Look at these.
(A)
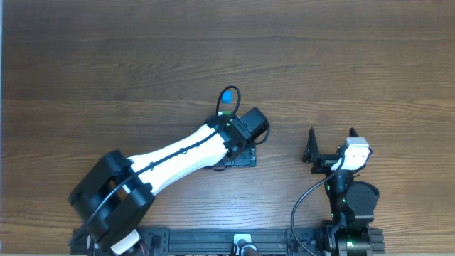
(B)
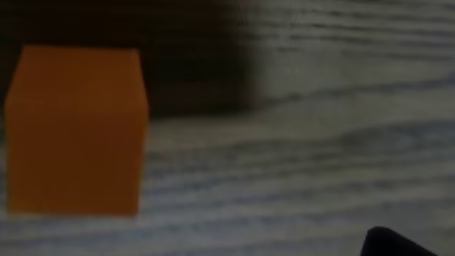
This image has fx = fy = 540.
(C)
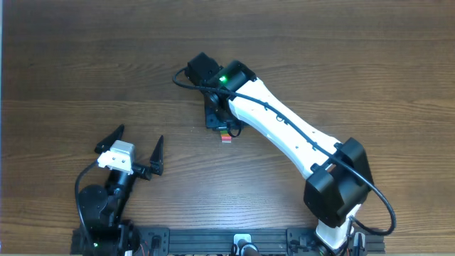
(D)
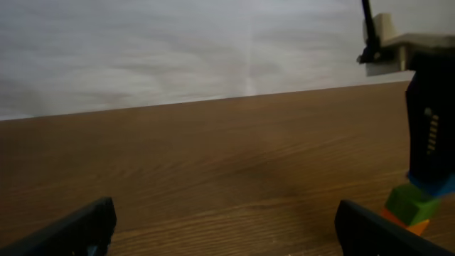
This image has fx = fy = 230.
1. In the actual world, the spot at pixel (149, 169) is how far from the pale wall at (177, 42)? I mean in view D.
33.0 cm.
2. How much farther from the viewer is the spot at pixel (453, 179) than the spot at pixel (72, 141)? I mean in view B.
5.9 cm.
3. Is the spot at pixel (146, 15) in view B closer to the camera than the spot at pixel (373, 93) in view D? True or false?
True.
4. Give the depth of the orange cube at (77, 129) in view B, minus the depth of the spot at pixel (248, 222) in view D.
-21.0 cm.
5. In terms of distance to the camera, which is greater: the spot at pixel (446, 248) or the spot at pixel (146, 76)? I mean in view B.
The spot at pixel (446, 248).
